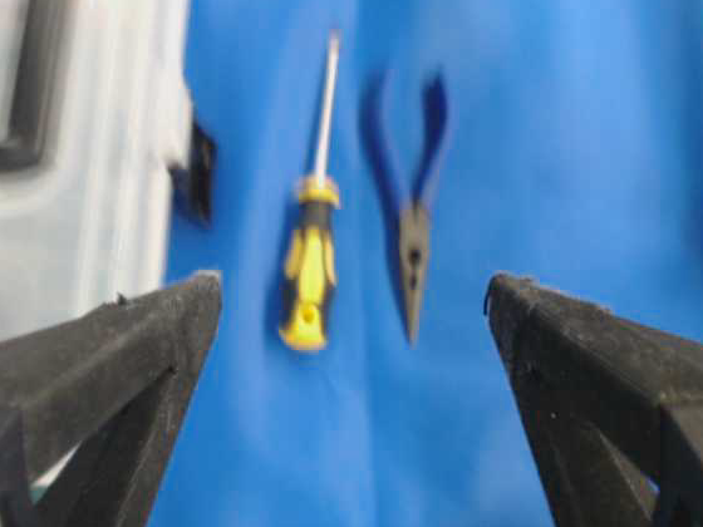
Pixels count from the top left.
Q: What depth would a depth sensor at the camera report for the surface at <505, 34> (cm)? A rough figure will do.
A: 50 centimetres
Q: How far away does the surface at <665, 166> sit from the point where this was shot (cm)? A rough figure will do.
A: 49 centimetres
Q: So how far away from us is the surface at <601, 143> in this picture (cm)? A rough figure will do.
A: 49 centimetres
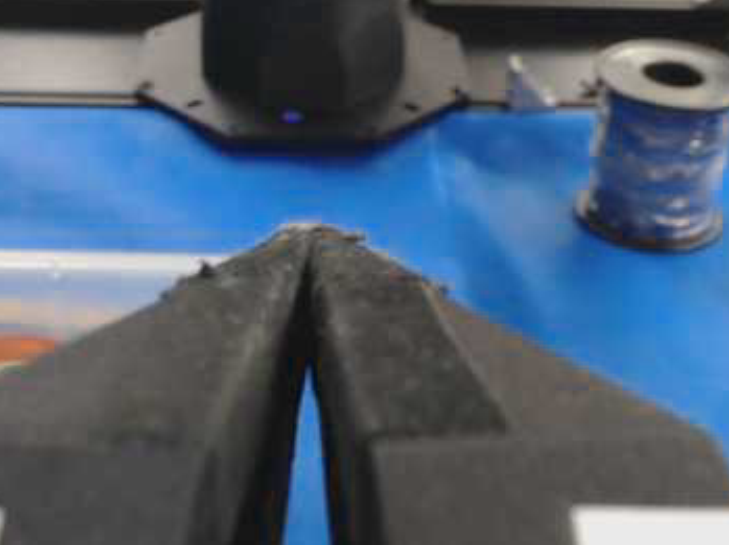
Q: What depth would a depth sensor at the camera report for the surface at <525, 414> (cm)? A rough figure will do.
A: 10 centimetres
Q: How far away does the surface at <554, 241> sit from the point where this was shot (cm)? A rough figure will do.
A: 67 centimetres
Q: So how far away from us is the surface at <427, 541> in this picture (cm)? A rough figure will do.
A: 8 centimetres
